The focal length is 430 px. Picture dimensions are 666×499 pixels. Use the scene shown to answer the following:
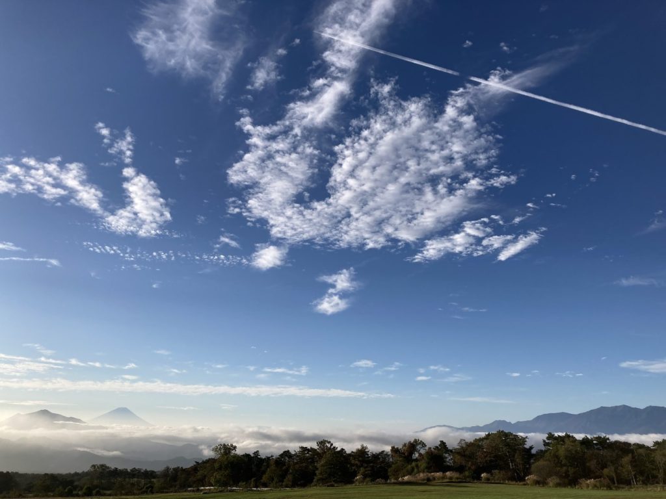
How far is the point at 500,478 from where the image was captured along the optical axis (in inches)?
3078

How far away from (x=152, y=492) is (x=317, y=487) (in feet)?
118

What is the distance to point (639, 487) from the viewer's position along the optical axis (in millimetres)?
57719

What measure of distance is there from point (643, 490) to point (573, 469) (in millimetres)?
35541

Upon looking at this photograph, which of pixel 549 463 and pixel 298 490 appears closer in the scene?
pixel 298 490

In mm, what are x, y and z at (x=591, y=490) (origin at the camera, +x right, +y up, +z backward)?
(30793, -28701, -51688)

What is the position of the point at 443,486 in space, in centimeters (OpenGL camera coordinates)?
(1387, -2982, -5459)

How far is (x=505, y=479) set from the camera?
77812 mm

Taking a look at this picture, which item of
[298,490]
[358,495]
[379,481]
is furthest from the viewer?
[379,481]

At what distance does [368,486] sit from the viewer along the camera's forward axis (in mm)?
52594

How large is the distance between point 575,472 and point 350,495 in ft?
200

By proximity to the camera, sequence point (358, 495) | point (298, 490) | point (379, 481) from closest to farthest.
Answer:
point (358, 495), point (298, 490), point (379, 481)

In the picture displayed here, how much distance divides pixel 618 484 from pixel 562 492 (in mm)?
45863

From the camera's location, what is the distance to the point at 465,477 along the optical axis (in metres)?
77.9

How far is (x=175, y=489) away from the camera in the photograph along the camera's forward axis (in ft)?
250

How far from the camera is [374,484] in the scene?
59.8m

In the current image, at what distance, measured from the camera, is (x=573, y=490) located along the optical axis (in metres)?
50.6

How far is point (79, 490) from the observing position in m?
75.4

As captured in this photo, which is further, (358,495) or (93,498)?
(93,498)

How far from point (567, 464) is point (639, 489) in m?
29.6

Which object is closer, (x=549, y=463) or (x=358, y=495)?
(x=358, y=495)

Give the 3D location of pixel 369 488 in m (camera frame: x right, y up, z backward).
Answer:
(4.02, -26.67, -48.28)

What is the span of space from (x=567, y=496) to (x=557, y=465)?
50444 mm
